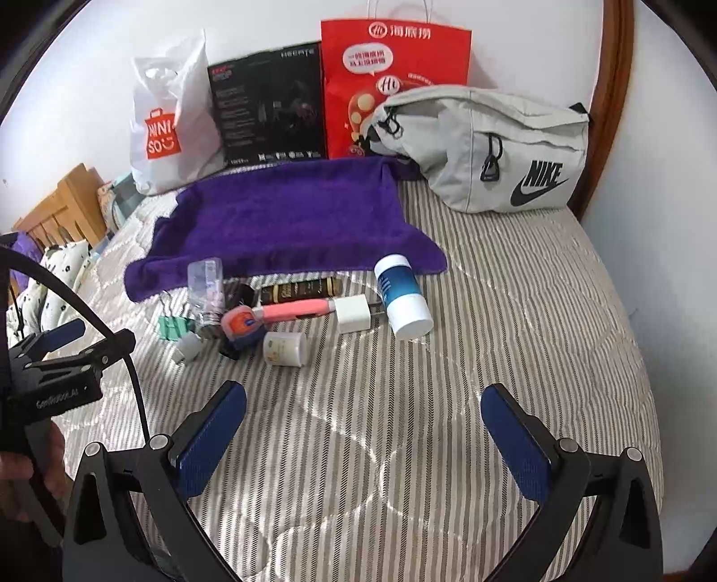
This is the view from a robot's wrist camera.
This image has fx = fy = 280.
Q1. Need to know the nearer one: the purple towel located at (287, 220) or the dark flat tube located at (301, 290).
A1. The dark flat tube

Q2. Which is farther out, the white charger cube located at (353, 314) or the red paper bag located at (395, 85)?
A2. The red paper bag

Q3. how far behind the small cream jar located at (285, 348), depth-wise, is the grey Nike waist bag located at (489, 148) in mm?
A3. 66 mm

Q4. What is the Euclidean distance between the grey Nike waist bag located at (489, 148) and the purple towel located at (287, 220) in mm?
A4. 278 mm

